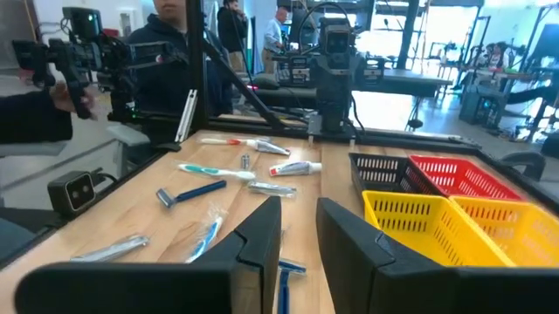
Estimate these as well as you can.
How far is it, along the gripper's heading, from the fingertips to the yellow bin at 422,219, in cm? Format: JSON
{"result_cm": 22.8}
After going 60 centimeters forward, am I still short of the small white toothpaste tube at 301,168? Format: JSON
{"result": false}
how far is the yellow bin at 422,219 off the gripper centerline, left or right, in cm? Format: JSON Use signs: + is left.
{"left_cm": -18.2}
